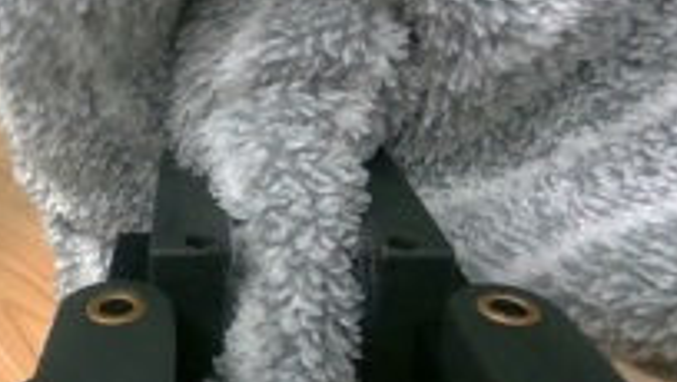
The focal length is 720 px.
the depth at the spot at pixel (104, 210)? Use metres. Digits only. 0.099
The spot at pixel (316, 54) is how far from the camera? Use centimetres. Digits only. 9.1
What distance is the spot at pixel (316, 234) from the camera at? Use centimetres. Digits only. 8.4
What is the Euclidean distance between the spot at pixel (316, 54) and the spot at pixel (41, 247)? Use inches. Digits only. 9.4
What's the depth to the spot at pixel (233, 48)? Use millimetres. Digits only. 89
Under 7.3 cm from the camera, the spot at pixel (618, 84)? no
